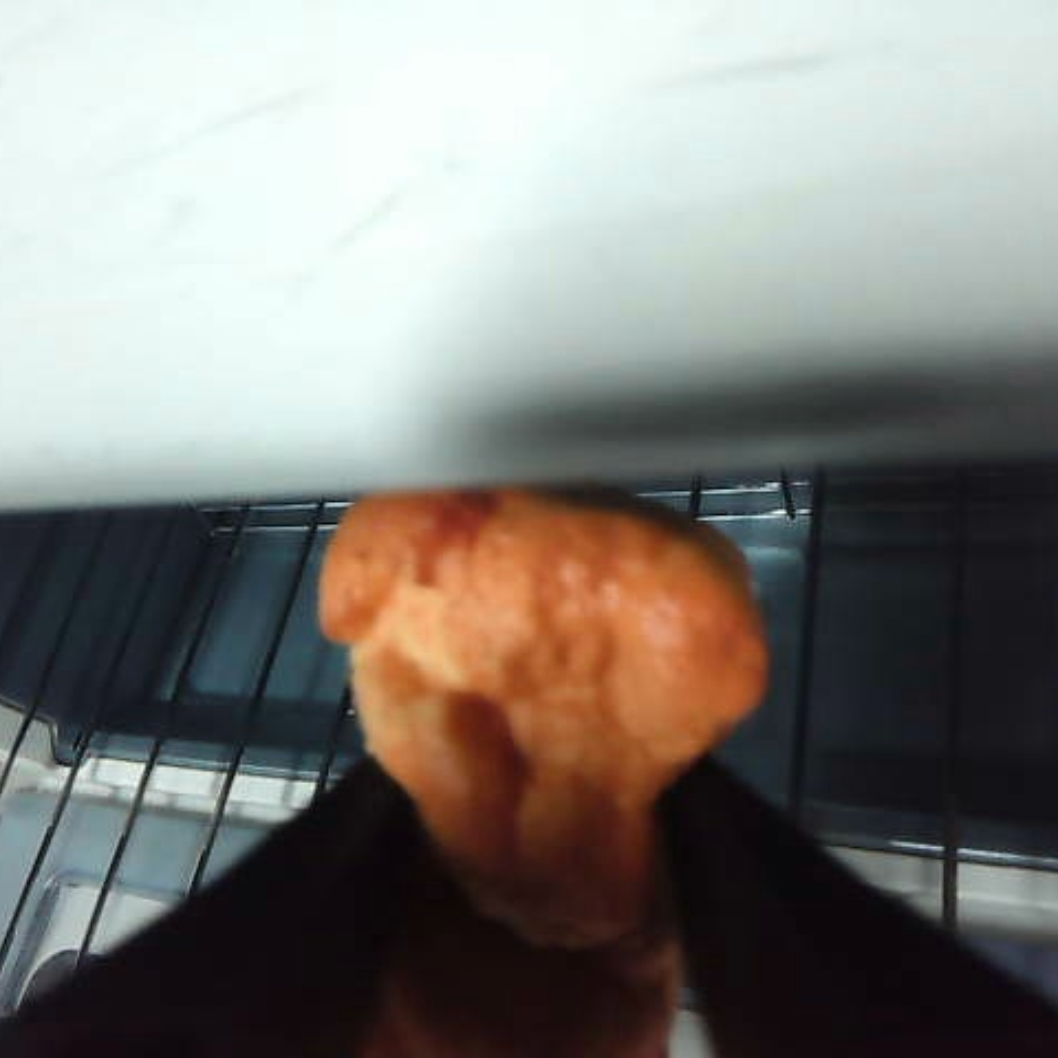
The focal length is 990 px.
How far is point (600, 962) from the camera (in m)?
0.107
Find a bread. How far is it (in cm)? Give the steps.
Position in the image: (560, 644)
Opposite edges: (322, 580), (683, 768)
Apparent span = sqrt((683 - 322)^2 + (768 - 580)^2) = 407 px
Real span: about 4.1 cm
Depth = focal length * real span / apparent span = 990 * 4.1 / 407 = 10.0 cm
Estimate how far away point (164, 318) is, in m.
0.073
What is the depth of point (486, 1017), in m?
0.105
